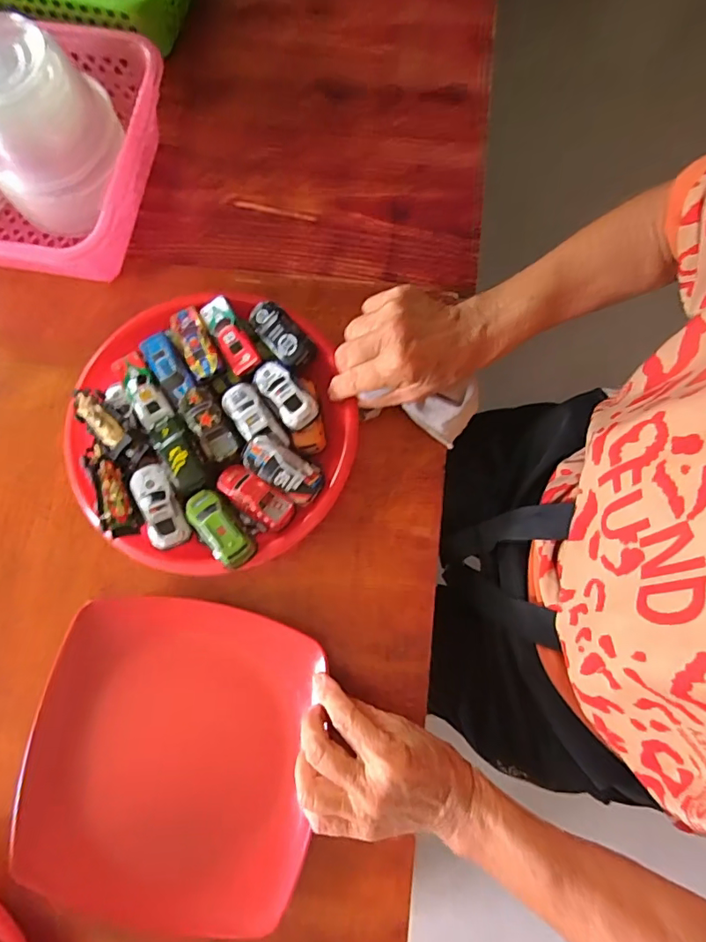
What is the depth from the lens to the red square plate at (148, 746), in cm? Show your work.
Edge pixels: (168, 598), (168, 936)
True size parallel to the image plane ≈ 24.8 cm
Size in pixels = 936 − 598 = 338 px
Focal length ≈ 510 px
Distance = focal length × true size / size in pixels = 510 × 24.8 / 338 = 37.4 cm
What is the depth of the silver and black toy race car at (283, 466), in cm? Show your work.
Edge pixels: (247, 444), (318, 494)
True size parallel to the image plane ≈ 6.5 cm
Size in pixels = √((318 − 247)² + (494 − 444)²) = 87 px
Distance = focal length × true size / size in pixels = 510 × 6.5 / 87 = 38.1 cm
